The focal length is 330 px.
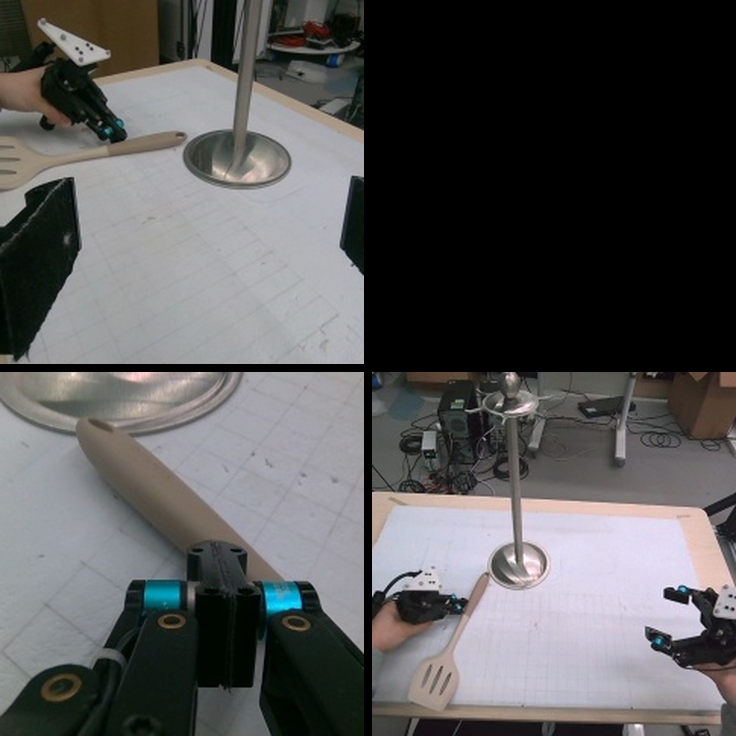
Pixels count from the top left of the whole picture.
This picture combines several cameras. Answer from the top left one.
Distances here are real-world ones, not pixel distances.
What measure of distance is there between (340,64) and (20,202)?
3.240 m

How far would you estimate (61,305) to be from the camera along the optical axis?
0.276 meters

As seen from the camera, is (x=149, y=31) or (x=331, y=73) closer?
(x=149, y=31)

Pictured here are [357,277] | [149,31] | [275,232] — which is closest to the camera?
[357,277]

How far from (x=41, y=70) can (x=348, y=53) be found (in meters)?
3.356

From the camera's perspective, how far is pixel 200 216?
36.5cm

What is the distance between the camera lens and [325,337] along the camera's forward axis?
0.254 m

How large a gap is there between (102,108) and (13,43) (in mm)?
2347

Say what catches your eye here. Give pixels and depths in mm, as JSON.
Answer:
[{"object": "spatula", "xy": [82, 153], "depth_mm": 452}, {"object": "stand", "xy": [237, 160], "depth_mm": 442}]

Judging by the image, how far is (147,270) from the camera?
0.304 meters

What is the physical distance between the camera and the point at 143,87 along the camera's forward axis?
0.676 metres

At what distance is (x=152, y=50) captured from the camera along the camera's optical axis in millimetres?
2157

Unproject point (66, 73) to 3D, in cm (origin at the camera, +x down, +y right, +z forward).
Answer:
(-14.3, -15.3, 43.0)

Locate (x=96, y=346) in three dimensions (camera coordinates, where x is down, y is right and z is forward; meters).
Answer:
(0.125, -0.065, 0.248)

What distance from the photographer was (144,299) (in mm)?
280

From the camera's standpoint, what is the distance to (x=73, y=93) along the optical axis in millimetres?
455

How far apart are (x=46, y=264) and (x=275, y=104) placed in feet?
1.933

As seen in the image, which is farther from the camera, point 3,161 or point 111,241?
point 3,161
